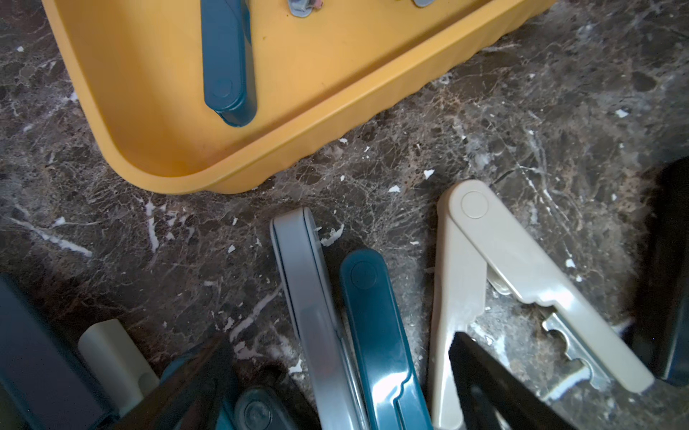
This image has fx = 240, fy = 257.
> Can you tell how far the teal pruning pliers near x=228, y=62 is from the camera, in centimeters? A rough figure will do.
18 centimeters.
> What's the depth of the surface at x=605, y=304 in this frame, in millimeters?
That's 162 millimeters.
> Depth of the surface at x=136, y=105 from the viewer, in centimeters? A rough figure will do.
I'd estimate 17 centimeters.
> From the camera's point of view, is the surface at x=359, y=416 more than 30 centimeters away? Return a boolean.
false
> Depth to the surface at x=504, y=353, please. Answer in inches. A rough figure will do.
6 inches or so.
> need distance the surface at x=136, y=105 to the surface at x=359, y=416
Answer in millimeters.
It's about 234 millimeters.
